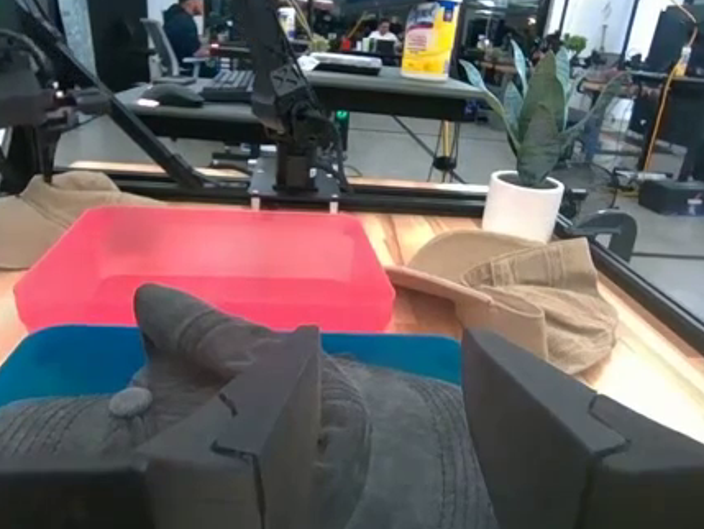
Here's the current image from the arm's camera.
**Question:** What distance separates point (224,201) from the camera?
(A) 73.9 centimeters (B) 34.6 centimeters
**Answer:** A

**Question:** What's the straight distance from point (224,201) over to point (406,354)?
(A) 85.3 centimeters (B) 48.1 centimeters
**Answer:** B

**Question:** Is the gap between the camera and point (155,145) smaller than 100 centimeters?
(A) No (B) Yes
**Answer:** B

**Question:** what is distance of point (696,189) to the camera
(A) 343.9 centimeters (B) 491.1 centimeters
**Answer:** A

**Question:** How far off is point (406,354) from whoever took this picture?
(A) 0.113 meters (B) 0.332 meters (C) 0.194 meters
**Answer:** B

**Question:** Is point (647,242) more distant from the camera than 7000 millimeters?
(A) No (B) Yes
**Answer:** A

